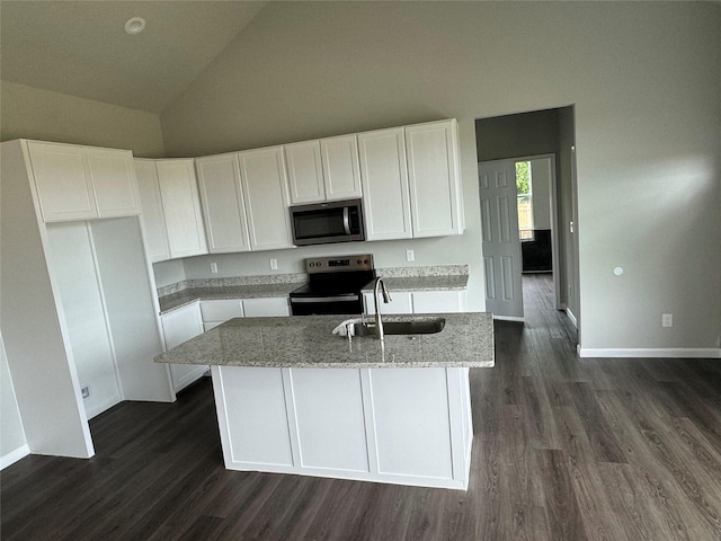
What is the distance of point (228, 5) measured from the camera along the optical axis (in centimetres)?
391

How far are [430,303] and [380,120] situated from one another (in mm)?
1801

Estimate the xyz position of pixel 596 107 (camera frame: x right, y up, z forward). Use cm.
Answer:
(198, 137, 368)

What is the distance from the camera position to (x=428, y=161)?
3.73m

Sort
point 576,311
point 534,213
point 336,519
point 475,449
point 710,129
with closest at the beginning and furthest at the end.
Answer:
point 336,519 → point 475,449 → point 710,129 → point 576,311 → point 534,213

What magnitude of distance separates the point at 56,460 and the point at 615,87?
17.0 ft

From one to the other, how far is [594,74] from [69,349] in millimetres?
4559

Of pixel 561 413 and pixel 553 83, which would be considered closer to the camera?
pixel 561 413

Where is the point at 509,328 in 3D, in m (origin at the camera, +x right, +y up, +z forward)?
(1.78, -0.69, 5.22)

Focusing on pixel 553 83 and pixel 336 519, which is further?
pixel 553 83

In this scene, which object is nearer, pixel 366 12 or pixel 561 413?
pixel 561 413

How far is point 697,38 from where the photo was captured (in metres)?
3.41

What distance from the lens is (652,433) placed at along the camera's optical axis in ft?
8.96

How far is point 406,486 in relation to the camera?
2.43 metres

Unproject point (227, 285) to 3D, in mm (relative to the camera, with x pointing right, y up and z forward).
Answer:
(-1480, -169, 4852)

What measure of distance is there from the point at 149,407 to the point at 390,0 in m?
4.21

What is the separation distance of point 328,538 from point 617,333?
315 cm

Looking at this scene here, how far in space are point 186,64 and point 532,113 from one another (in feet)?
12.8

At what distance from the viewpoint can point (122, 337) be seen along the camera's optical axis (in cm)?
396

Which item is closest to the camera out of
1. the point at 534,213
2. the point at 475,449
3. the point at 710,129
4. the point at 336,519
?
the point at 336,519

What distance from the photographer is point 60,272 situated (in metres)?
3.57

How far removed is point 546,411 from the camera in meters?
3.12

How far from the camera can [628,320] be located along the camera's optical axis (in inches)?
153
